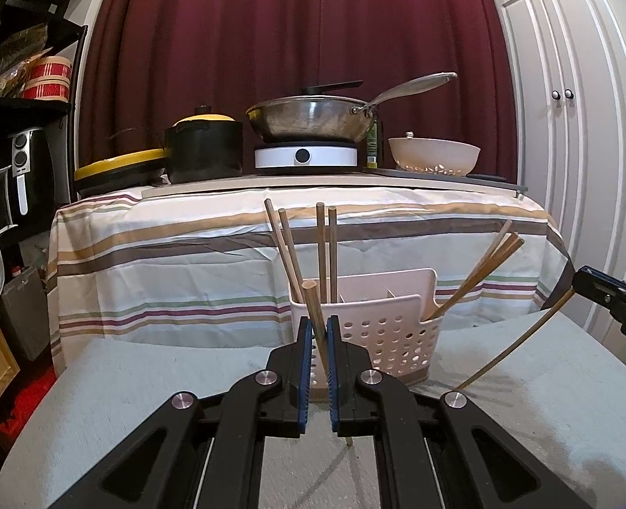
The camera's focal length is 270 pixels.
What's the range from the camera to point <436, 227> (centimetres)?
45.8 centimeters.

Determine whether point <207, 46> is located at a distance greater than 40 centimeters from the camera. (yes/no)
Yes.

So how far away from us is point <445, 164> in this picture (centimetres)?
51.1 centimeters.

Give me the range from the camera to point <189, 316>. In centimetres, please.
50.0 centimeters.

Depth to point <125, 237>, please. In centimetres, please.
44.3 centimeters.

